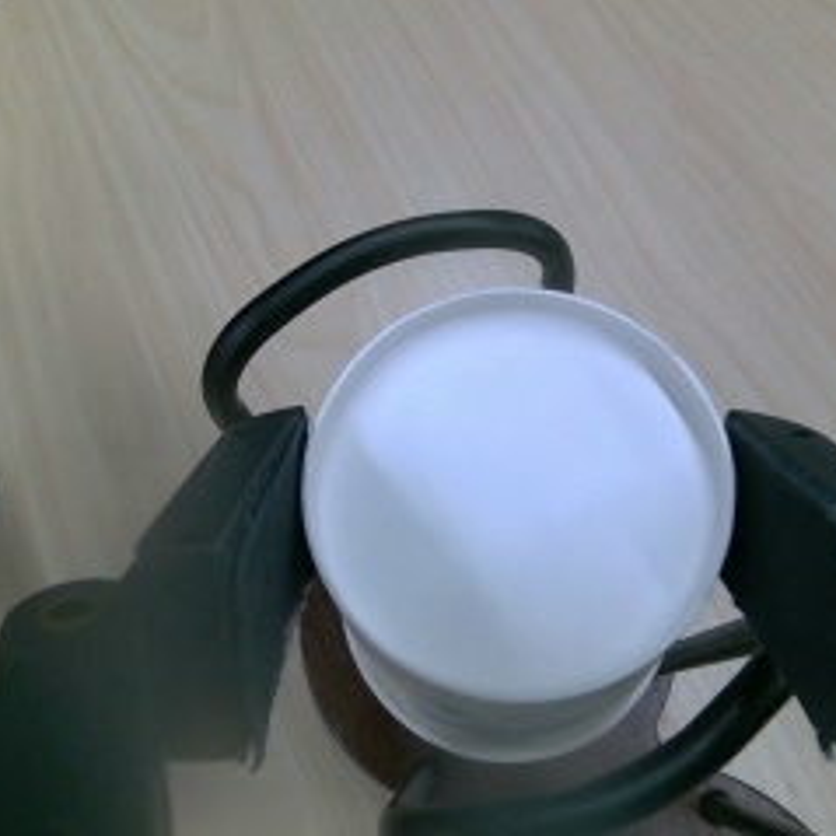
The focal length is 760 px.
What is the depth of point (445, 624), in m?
0.077
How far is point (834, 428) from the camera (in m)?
0.240
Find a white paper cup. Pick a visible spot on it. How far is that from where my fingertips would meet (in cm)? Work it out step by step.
Where the fingertips would meet: at (505, 473), depth: about 11.2 cm
White paper cup: at (522, 484), depth: about 8.3 cm
Forward = object depth - fingertip depth = 8.3 - 11.2 = -2.9 cm
Right of the fingertips: about -0.1 cm
Down from the fingertips: about -0.1 cm
Straight-line distance = sqrt(forward^2 + right^2 + down^2) = sqrt((-2.9)^2 + (-0.1)^2 + (-0.1)^2) = 2.9 cm
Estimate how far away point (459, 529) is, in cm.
8.1
